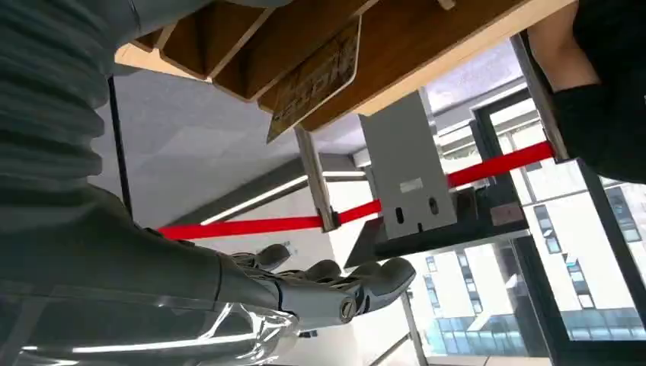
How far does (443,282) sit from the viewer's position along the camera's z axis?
3.844 meters

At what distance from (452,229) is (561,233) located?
9.581 feet

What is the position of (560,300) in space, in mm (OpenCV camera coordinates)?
(2178, 1058, 3003)

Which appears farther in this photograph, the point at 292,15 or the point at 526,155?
the point at 526,155

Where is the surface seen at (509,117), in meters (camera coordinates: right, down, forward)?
(1.836, -0.673, 3.241)

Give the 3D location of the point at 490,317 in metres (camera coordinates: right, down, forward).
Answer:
(1.807, 1.423, 3.533)

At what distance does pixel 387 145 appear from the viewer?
102.9cm

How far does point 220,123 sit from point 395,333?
9.064 feet

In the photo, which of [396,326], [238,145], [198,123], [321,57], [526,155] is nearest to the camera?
[321,57]

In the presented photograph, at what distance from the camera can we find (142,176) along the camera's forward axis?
2848 mm

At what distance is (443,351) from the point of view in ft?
12.581

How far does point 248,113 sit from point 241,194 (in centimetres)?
188.1

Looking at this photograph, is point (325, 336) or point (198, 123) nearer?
point (198, 123)

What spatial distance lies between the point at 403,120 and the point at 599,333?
9.830ft

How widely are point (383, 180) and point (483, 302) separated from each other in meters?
3.264

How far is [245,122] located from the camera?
2348 millimetres

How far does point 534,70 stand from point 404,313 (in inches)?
131.46

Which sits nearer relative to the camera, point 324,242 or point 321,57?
point 321,57

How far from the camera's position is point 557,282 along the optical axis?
303.6 cm

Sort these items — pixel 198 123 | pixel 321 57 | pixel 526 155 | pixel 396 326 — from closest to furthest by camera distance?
pixel 321 57 → pixel 526 155 → pixel 198 123 → pixel 396 326

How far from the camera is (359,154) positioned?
385.8 cm

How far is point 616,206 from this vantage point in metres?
2.748

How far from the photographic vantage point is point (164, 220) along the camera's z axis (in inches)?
185.94
